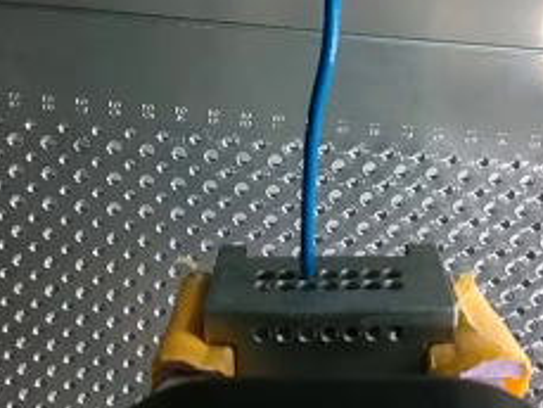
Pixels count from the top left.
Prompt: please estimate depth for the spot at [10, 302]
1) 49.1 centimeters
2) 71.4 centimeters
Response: 1)

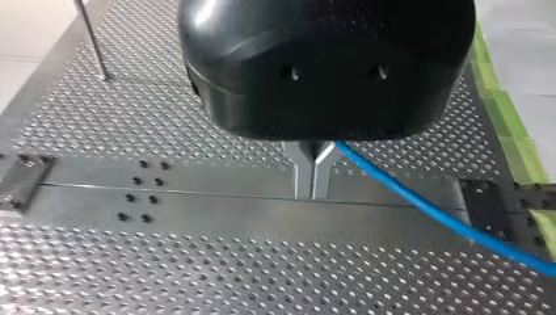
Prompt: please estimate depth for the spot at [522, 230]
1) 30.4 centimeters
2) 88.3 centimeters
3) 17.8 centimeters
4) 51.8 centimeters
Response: 4)

